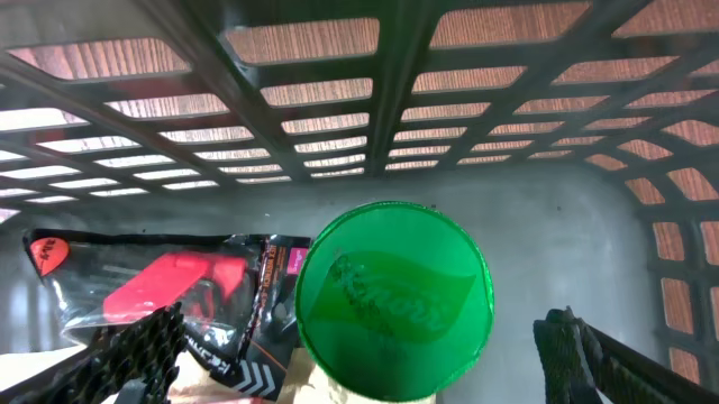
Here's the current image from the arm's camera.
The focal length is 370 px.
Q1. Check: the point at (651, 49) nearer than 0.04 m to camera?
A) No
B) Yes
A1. A)

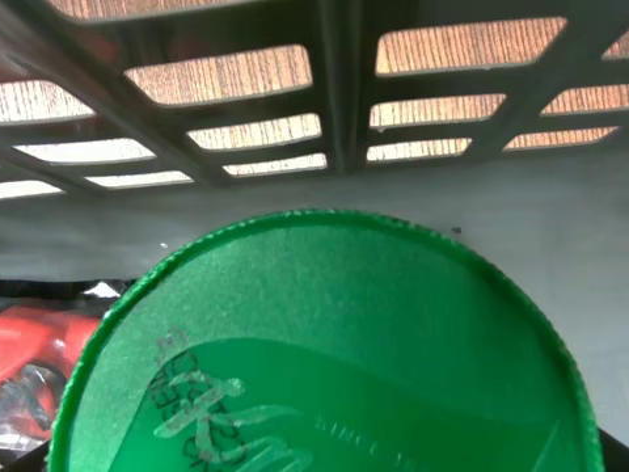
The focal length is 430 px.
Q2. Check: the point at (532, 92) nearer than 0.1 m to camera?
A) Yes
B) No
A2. A)

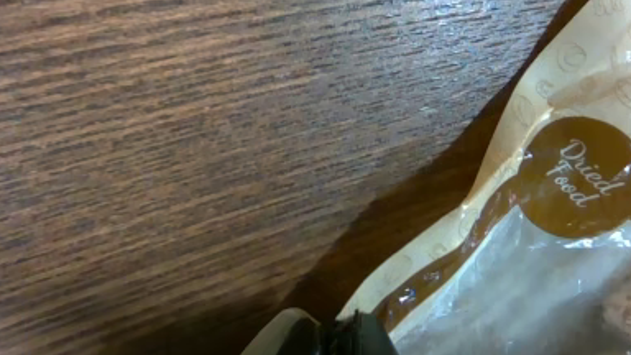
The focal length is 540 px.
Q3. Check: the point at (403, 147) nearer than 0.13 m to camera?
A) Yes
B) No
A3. A)

